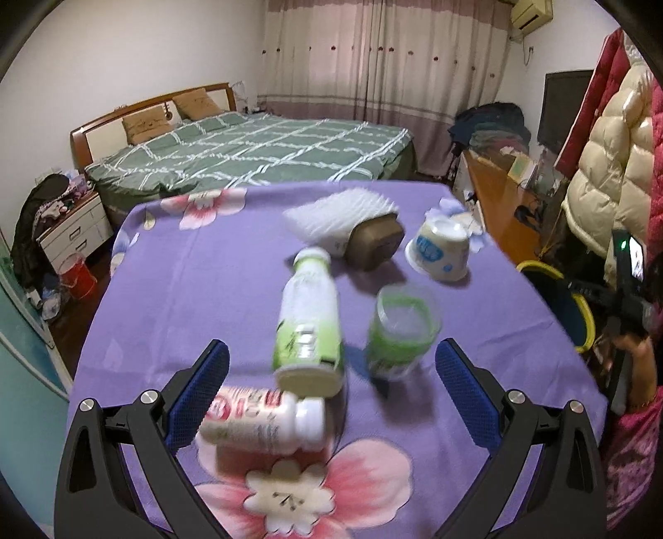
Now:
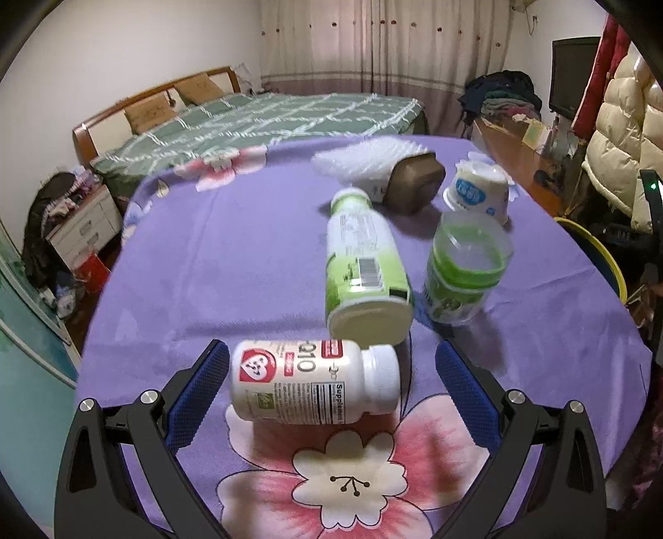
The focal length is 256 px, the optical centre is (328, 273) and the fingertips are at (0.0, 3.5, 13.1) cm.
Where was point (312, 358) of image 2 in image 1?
[257, 405]
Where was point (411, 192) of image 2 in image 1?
[369, 252]
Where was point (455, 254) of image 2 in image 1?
[386, 326]
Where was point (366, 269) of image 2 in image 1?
[305, 338]
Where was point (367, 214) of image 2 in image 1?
[318, 281]
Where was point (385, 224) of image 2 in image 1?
[332, 290]
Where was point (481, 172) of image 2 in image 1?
[442, 229]
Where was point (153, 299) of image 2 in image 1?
[137, 333]
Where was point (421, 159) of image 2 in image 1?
[381, 220]
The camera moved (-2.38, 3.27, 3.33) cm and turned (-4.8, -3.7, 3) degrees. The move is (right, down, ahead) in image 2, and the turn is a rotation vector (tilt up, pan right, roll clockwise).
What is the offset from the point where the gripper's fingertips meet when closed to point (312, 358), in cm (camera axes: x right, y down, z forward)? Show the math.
In image 1: (257, 405)
Lens distortion: too large to triangulate
Depth ~ 11.6 cm
Right of the camera ~ -0.8 cm
Down from the camera ~ 4.1 cm
Offset = (right, down, depth) - fingertips = (-0.8, 4.1, 11.6) - (0.0, 3.5, 13.1) = (-0.8, 0.6, -1.5) cm
Would the fingertips close on that exact spot? yes
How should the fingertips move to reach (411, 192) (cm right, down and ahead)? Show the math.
In image 1: (369, 252)
Lens distortion: too large to triangulate
Depth ~ 23.5 cm
Right of the camera ~ 8.2 cm
Down from the camera ~ -8.0 cm
Offset = (right, down, depth) - fingertips = (8.2, -8.0, 23.5) - (0.0, 3.5, 13.1) = (8.2, -11.5, 10.4) cm
Would the fingertips close on that exact spot? no
